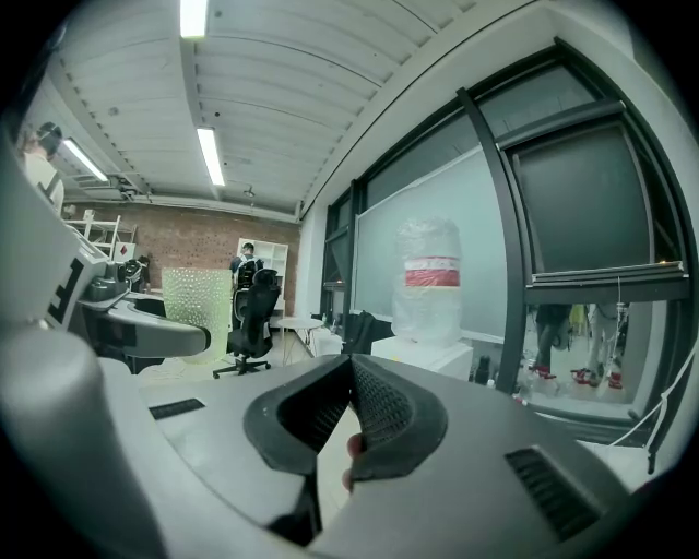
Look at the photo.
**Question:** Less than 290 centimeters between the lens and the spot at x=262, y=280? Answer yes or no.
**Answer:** yes

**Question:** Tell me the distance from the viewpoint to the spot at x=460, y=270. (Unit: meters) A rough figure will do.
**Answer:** Approximately 0.52 meters.

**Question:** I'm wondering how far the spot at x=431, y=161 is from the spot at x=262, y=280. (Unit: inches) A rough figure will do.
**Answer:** Straight line: 75 inches.

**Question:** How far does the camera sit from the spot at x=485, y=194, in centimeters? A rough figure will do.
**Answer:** Close to 79 centimeters.

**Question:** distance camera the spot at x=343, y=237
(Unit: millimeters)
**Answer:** That's 2498 millimeters.

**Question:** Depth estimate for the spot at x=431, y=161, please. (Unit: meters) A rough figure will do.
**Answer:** It's 1.23 meters away.

